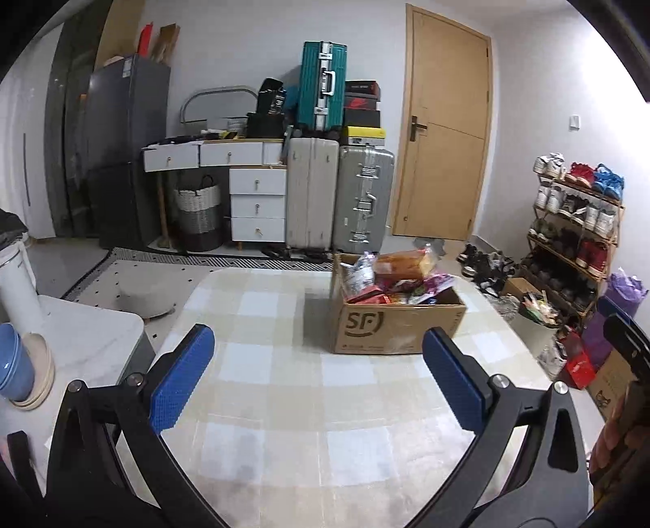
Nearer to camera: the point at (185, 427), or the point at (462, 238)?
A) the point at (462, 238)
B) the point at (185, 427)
B
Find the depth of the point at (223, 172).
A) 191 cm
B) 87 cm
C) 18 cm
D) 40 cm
A
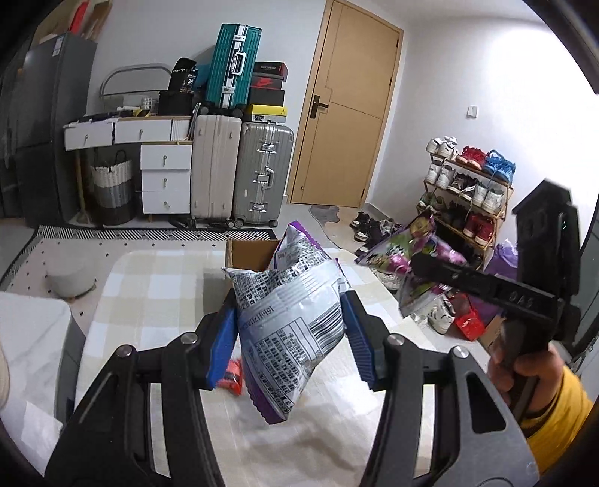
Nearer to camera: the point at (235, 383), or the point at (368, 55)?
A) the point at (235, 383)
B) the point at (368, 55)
A
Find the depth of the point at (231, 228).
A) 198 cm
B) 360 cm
A
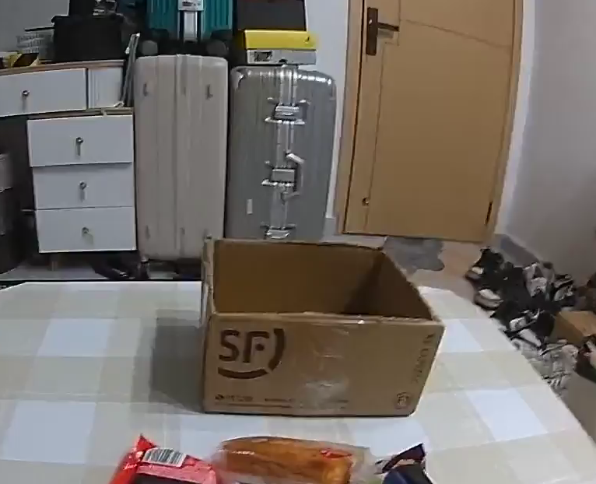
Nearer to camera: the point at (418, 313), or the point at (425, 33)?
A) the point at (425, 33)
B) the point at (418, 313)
B
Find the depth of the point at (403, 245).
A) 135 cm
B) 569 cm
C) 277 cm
C
